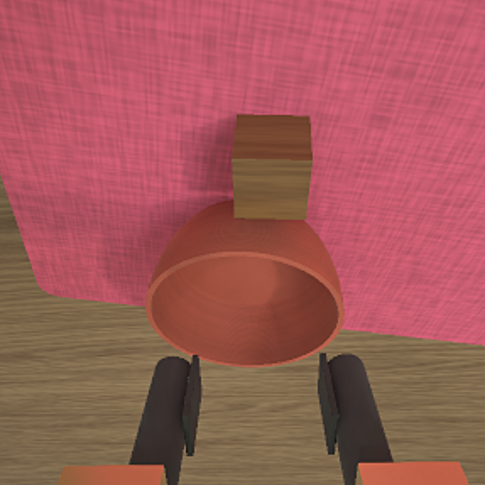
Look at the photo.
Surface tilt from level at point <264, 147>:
90°
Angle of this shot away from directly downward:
46°
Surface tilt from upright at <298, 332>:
8°
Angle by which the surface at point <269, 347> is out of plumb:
5°
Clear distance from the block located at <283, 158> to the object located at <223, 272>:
5 mm
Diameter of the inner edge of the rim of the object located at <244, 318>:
94 mm
